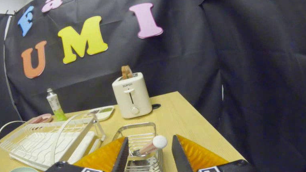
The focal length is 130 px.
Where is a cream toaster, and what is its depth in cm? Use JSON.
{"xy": [132, 96], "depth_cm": 44.7}
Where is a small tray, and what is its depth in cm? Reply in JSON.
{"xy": [103, 112], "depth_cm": 56.3}
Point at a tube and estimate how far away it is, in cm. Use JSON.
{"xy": [55, 103], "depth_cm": 50.9}
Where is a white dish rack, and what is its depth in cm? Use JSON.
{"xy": [50, 140], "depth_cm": 30.7}
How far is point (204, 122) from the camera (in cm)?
32.2
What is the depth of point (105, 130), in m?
0.403
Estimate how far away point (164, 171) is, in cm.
19.0
